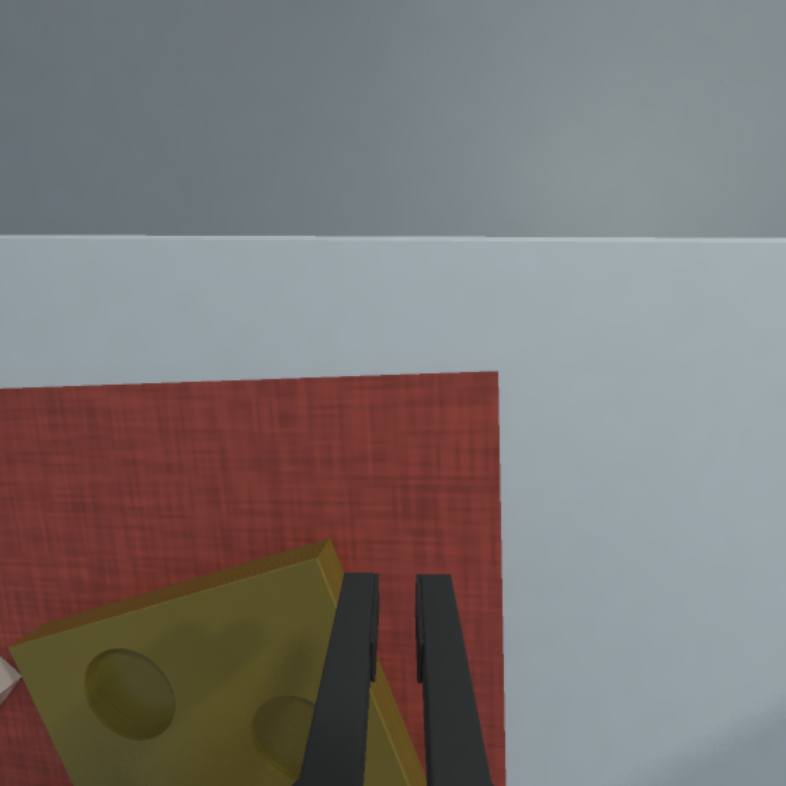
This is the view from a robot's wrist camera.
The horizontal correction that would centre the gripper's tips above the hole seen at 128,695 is 16 cm.
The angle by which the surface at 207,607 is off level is 0°.
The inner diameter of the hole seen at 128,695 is 5 cm.
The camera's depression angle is 78°.
